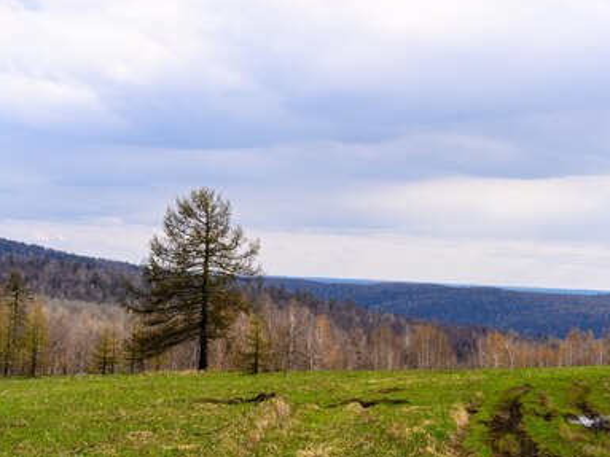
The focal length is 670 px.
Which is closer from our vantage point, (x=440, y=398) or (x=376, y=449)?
(x=376, y=449)

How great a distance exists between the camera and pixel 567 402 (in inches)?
1219

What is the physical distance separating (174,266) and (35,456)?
103 ft

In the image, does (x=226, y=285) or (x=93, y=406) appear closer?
(x=93, y=406)

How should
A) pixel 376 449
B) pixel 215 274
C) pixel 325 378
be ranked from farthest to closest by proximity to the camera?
pixel 215 274 > pixel 325 378 > pixel 376 449

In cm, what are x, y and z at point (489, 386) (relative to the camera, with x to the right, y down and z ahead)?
(1054, 900, 3747)

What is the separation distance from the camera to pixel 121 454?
20096 millimetres

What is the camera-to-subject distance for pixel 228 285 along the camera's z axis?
173 feet

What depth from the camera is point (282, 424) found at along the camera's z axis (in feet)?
80.7

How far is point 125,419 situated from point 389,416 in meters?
10.3

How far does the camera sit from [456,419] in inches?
1007

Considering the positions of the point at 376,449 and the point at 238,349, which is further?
the point at 238,349

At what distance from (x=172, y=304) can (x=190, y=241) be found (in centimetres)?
524

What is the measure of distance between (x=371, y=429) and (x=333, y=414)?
12.7 ft

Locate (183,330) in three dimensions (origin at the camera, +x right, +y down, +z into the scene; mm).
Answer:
(-9050, 7695, 51888)

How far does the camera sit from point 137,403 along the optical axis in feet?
103

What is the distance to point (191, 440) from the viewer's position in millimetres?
21962

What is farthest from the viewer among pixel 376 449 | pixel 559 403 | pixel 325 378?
pixel 325 378

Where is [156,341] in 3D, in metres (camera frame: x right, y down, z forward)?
(-11.15, 8.58, 52.40)

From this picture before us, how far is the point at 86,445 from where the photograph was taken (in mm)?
21754

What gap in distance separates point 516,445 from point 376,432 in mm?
4721

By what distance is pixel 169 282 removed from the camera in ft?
168

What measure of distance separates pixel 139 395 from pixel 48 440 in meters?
11.8
